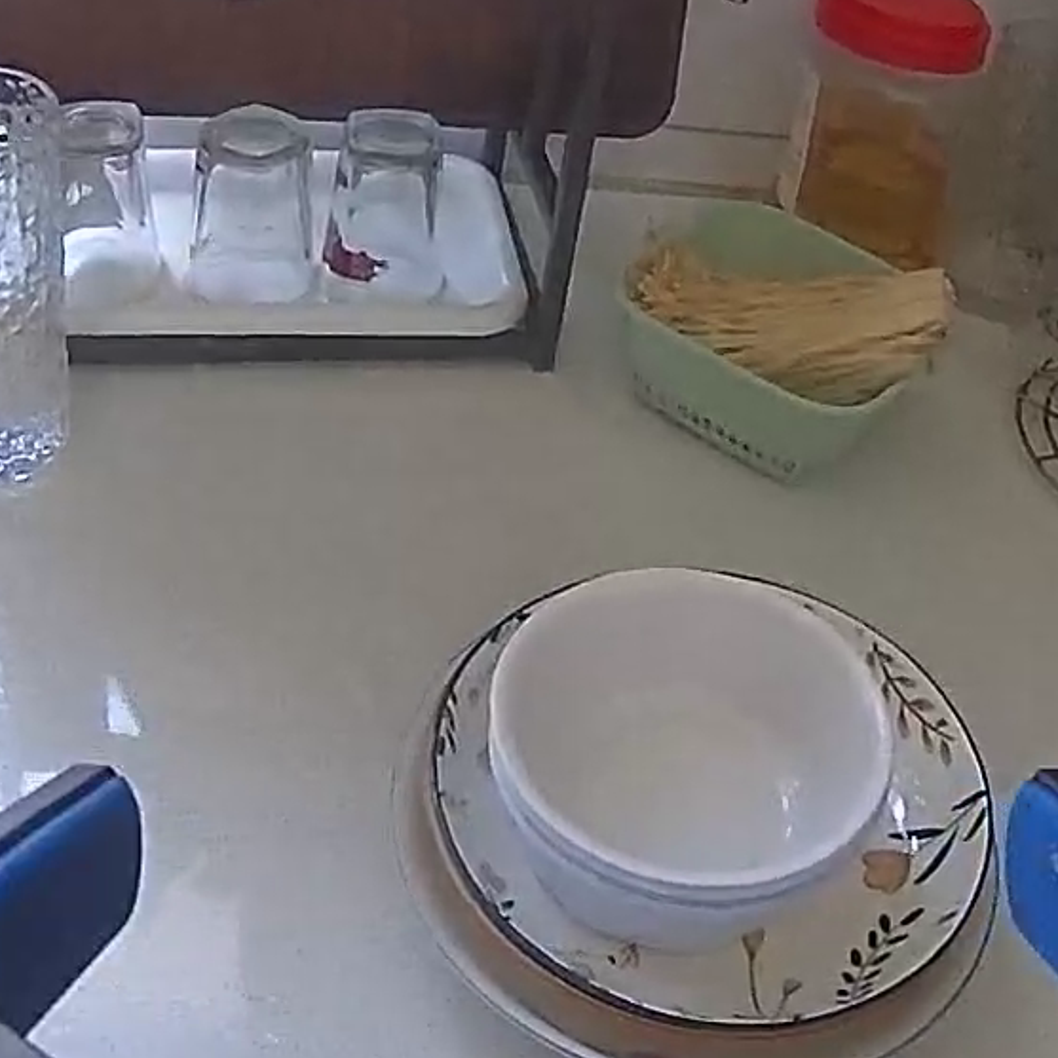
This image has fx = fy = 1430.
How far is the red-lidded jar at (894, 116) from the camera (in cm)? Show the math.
Real size ≈ 7.8 cm
Opposite edges: (803, 96), (950, 129)
Size in pixels = √((950 − 803)² + (129 − 96)²) = 151 px
Depth = focal length × real size / size in pixels = 1430 × 7.8 / 151 = 73.9 cm
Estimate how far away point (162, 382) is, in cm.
62.3
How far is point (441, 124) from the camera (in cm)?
67.2
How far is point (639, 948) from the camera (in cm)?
40.7
